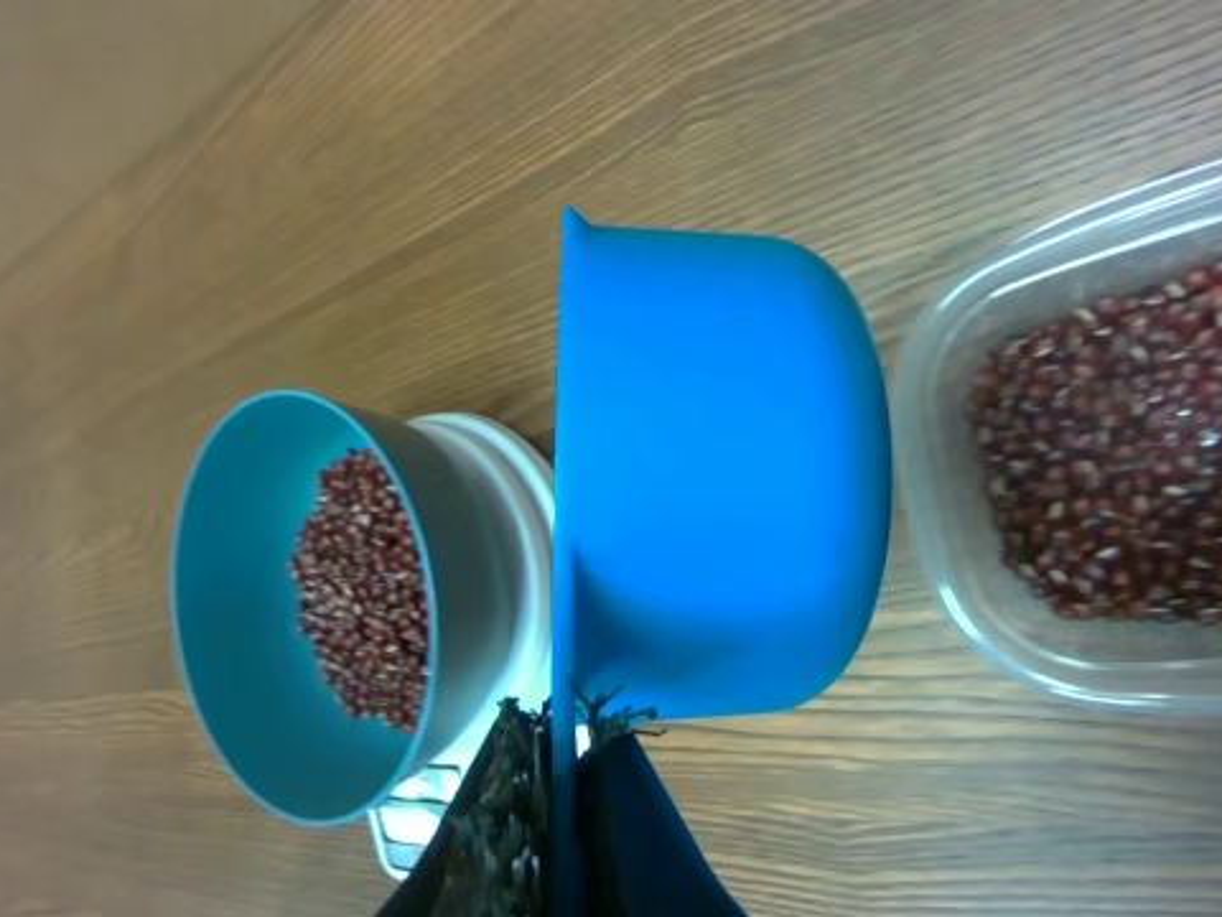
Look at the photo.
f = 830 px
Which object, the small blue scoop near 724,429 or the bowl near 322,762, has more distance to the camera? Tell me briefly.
Looks like the bowl.
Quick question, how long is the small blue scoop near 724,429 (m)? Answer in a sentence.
It comes to about 0.064 m.
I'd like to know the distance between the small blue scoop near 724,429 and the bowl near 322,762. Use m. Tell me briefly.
Around 0.317 m, point to point.
